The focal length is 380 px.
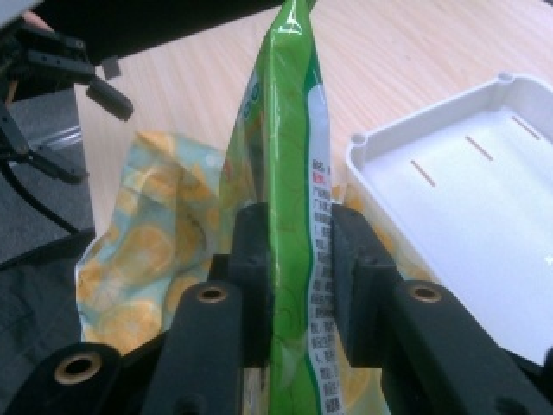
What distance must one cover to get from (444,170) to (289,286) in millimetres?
322

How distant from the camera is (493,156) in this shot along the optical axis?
0.362m

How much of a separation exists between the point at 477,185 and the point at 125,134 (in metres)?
0.368

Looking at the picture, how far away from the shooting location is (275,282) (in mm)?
80

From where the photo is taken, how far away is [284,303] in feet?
0.262

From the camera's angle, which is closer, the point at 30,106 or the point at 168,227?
the point at 168,227

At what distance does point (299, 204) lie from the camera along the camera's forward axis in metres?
0.086

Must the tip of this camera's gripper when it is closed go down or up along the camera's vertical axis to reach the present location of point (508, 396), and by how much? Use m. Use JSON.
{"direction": "down", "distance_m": 0.017}

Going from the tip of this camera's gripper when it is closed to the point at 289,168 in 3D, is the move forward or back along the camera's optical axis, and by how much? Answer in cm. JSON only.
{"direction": "back", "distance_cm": 2.7}

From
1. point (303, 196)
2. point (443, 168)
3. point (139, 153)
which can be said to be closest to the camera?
point (303, 196)

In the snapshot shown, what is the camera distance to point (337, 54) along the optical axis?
0.465m

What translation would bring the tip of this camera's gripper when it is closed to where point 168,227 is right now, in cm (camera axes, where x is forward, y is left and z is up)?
(16.9, 8.6, -0.9)

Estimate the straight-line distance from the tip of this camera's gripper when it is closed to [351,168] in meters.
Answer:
0.221

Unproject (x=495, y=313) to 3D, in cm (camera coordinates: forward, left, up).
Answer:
(28.7, -16.4, -8.0)

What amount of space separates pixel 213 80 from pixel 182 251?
0.241 m

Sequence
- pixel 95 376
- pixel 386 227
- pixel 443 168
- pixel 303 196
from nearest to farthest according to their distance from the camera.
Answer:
pixel 95 376 → pixel 303 196 → pixel 386 227 → pixel 443 168

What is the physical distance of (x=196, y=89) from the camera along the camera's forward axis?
0.451m

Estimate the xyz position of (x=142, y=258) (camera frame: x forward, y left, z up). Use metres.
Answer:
(0.279, 0.101, -0.038)

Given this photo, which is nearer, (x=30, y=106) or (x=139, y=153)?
(x=139, y=153)

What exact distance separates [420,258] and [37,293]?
36.7 cm

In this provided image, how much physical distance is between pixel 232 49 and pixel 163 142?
295 mm

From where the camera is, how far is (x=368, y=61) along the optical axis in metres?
0.454

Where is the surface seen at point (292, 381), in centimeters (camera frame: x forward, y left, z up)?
(7.9, -0.3, -3.6)

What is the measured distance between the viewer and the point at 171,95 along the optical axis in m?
0.448

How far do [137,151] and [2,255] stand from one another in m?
1.187

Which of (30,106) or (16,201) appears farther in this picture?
(30,106)

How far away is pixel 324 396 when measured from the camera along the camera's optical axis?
0.081 metres
